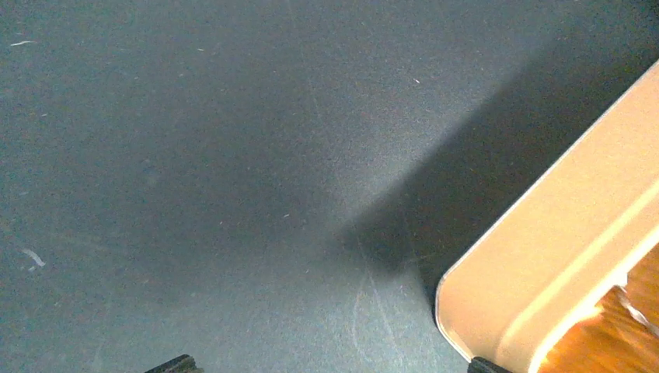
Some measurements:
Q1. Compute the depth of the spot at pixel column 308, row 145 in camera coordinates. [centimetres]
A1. 13 cm.

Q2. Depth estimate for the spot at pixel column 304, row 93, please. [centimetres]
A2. 13 cm.

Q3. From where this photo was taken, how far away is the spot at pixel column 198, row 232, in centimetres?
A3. 13 cm.

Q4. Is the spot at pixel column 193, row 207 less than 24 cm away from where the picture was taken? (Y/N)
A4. Y.

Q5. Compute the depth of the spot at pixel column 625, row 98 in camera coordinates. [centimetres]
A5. 14 cm.

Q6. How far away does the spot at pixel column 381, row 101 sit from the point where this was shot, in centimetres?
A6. 13 cm.

